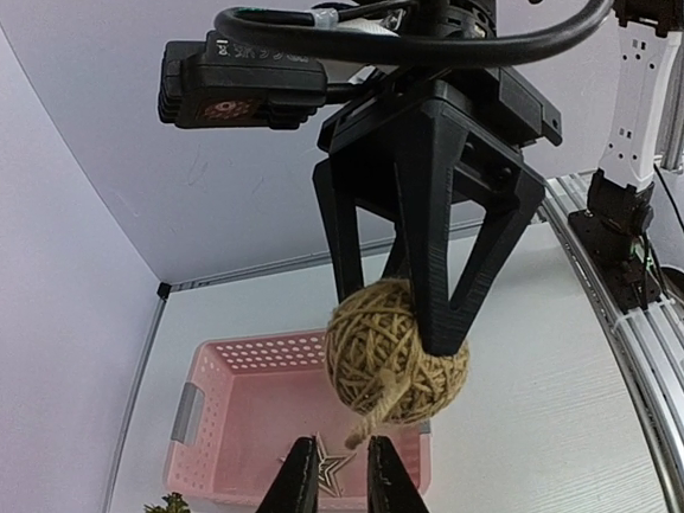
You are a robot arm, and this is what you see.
Prompt: How far do I shift left or right to line up with the twine ball? I need it in centimetres.
Response: Roughly 1.2 cm to the right.

Prompt: Tell me how far into the scene the twine ball sits, measured from the camera. I need it in centimetres.
Response: It's about 12.4 cm away.

